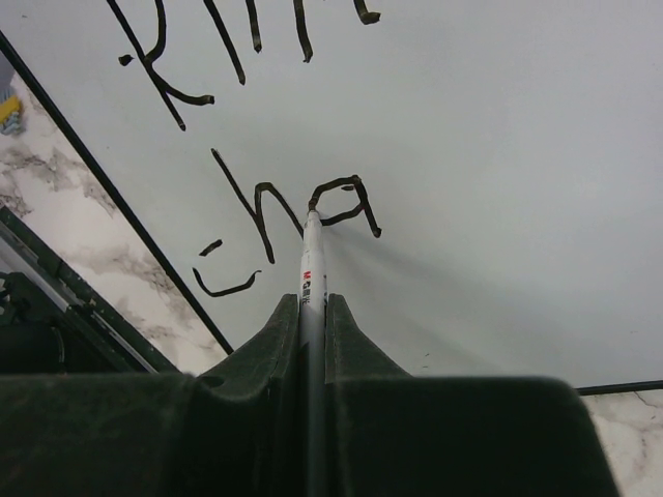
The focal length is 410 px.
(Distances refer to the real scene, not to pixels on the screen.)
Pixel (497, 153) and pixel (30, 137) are four hundred ninety-two millimetres apart.
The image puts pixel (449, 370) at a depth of two hundred twenty-three millimetres.
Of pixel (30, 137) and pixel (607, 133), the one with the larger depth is pixel (30, 137).
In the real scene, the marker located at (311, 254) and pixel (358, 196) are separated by thirty-two millimetres, point to point.
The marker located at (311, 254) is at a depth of one hundred fifty-seven millimetres.
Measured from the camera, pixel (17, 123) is four hundred forty-two millimetres away.
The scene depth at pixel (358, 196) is one hundred sixty-eight millimetres.
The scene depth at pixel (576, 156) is one hundred forty-six millimetres.
